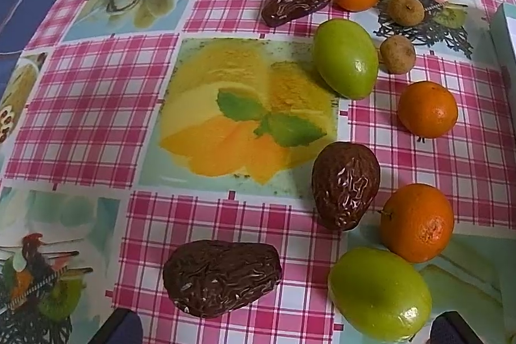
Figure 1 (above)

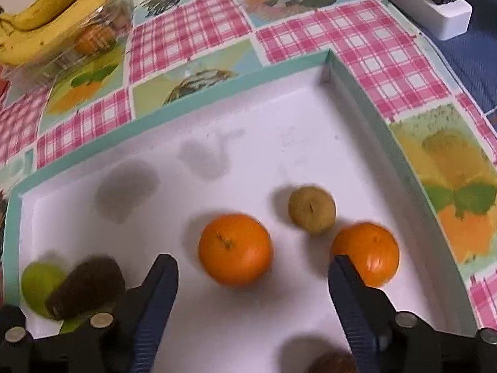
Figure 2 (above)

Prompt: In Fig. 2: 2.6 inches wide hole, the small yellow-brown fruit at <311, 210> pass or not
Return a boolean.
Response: True

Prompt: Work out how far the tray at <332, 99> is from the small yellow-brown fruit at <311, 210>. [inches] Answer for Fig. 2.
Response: 3.7 inches.

